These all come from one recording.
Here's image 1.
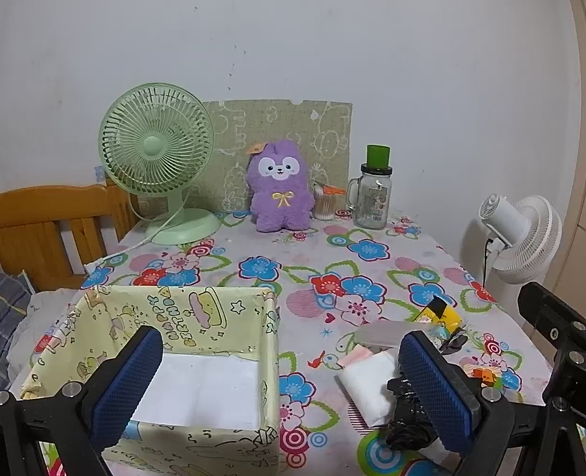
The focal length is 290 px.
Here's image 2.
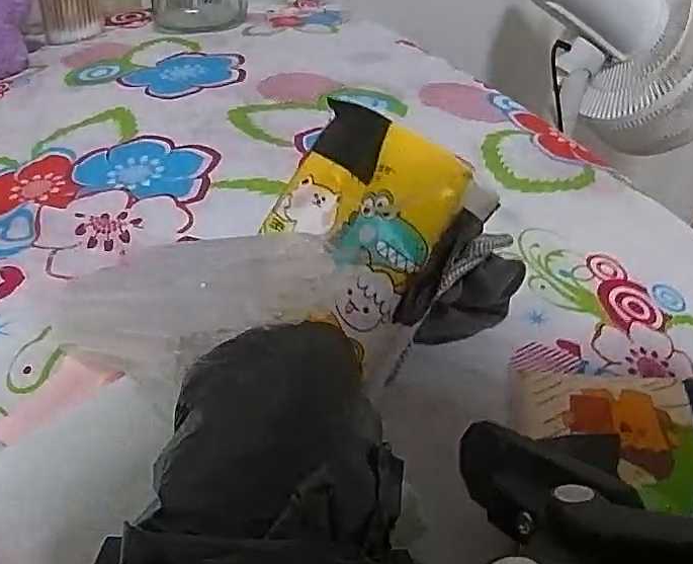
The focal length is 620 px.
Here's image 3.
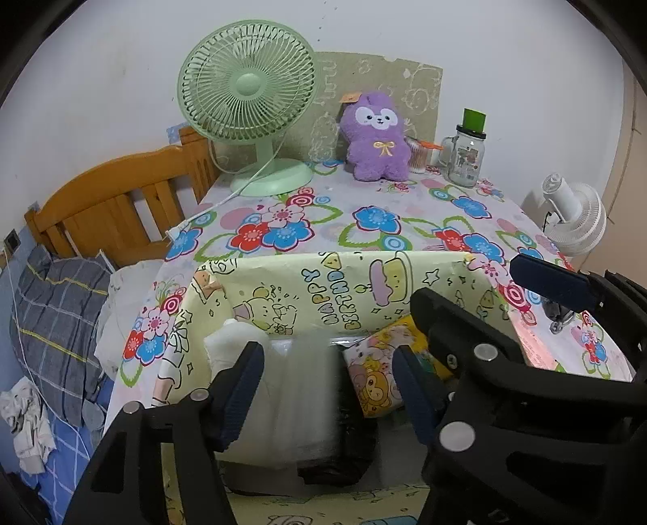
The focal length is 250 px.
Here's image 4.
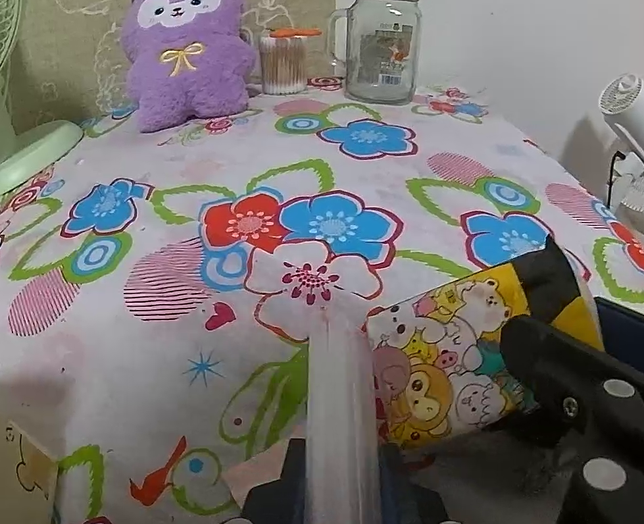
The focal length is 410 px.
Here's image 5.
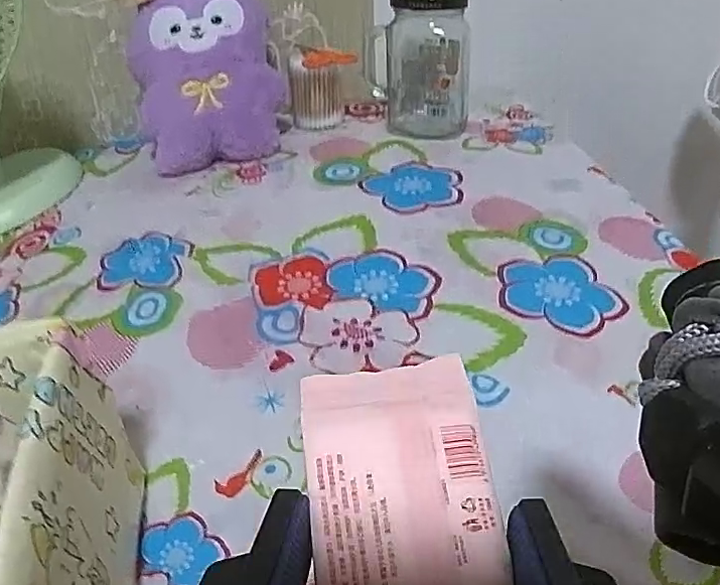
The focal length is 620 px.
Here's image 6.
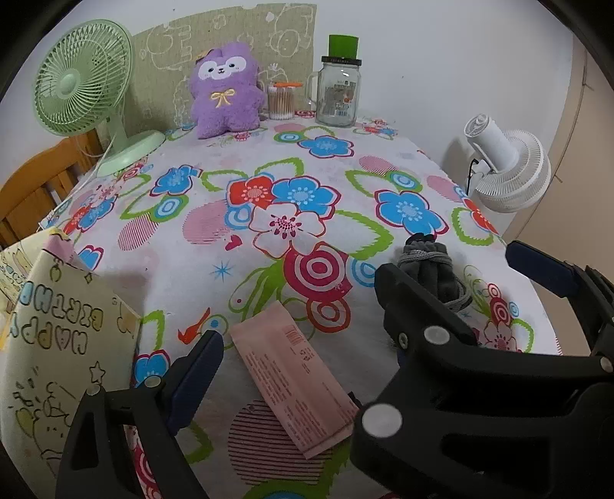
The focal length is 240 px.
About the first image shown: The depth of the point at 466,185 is 0.796 m.
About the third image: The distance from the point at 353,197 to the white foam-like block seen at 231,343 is 0.356 m.
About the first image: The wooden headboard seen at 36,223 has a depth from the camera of 0.633 m.
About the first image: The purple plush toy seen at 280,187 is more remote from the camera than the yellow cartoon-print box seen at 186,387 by 0.361 m.
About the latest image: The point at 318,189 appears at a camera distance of 0.241 m.
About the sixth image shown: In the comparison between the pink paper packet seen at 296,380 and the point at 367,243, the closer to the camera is the pink paper packet seen at 296,380.
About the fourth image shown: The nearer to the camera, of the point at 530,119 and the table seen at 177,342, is the table seen at 177,342.
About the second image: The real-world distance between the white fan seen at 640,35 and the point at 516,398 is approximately 0.634 m.
